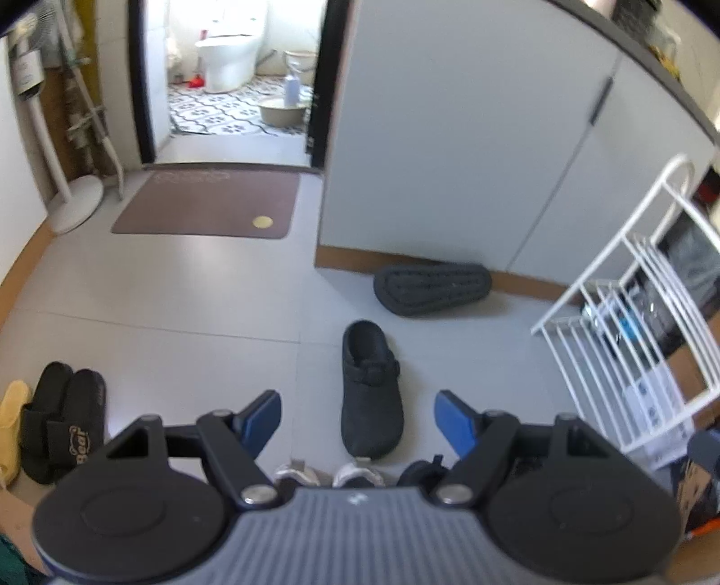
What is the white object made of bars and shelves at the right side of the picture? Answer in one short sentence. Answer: It is a white wire rack.
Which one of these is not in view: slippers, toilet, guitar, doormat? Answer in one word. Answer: Guitar
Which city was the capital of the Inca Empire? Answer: Cusco
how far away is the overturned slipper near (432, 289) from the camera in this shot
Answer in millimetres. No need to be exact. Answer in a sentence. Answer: Looking through the camera, the overturned slipper near (432, 289) is about 759 mm away.
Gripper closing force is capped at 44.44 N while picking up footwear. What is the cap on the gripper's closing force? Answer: 44.44 N
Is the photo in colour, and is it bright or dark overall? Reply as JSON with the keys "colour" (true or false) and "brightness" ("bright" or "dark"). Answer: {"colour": true, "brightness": "bright"}
